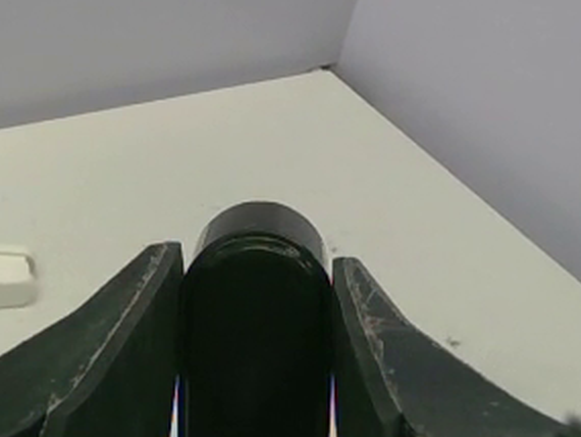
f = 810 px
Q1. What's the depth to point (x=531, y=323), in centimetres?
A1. About 70.3 cm

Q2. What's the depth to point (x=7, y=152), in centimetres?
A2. About 70.1 cm

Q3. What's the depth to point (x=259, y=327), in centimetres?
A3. About 10.5 cm

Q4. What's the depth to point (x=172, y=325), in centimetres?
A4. About 12.1 cm

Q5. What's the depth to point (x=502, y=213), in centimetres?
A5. About 86.1 cm

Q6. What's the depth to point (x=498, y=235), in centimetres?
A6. About 79.0 cm

